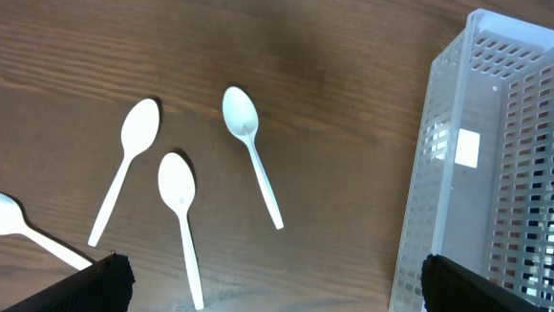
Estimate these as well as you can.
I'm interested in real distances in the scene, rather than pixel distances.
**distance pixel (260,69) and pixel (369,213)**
21.7 cm

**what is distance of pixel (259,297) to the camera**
33.5 cm

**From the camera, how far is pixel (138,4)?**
38.0 cm

